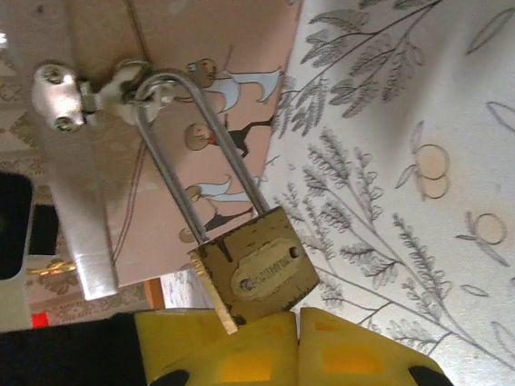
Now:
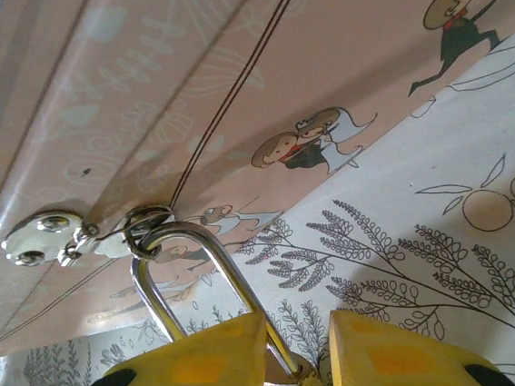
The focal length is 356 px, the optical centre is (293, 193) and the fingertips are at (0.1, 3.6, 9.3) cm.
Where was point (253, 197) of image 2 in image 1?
[227, 46]
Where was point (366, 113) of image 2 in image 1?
out of view
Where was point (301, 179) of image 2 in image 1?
[266, 20]
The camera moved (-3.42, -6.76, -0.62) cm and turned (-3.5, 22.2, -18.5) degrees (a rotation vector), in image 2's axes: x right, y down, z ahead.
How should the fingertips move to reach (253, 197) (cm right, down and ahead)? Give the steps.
Match in image 1: (227, 46)
Lens distortion: small
Without the rotation = (227, 46) rotated by (3.5, -22.2, 18.5) degrees = (130, -43)
Shift in y = -43 - 197 = -240 px
Pixels from centre = -43 - 193 = -236 px
Depth = (focal length * move down - pixels from centre * move ahead) / shift = (356 * (-6.76) - (-236) * (-0.62)) / (-240) = (-2406.56 - 146.32) / (-240) = -2552.88 / (-240) = 10.6 cm
Right of the camera = (x - centre x) * depth / focal length = (253 - 293) * 10.6 / 356 = -1.2 cm
Down from the camera = (y - centre y) * depth / focal length = (197 - 193) * 10.6 / 356 = 0.1 cm
From the fingertips = (right, down, depth) - fingertips = (-1.2, 0.1, 10.6) - (0.1, 3.6, 9.3) = (-1.3, -3.5, 1.3) cm
Is that point where the fingertips would close? no
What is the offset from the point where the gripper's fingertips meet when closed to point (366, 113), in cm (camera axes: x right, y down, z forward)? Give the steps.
Match in image 1: out of view, so can't triangulate
Depth by eye: about 9.0 cm
Right of the camera = (x - centre x) * depth / focal length = (366 - 293) * 9.0 / 356 = 1.8 cm
Down from the camera = (y - centre y) * depth / focal length = (113 - 193) * 9.0 / 356 = -2.0 cm
From the fingertips = (right, down, depth) - fingertips = (1.8, -2.0, 9.0) - (0.1, 3.6, 9.3) = (1.7, -5.6, -0.3) cm
Is that point where the fingertips would close? no
